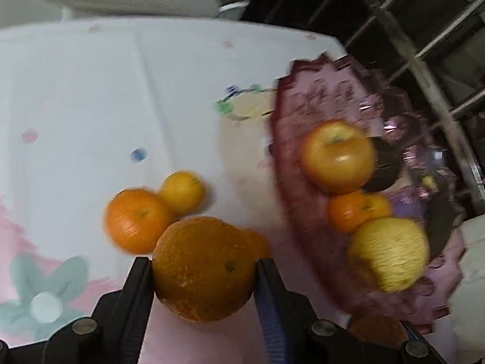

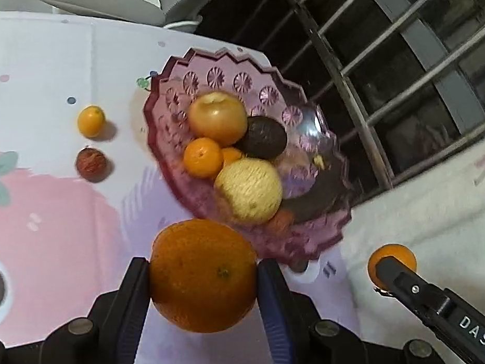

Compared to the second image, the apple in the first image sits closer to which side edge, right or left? right
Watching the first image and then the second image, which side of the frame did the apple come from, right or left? right
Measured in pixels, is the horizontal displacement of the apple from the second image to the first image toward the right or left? right
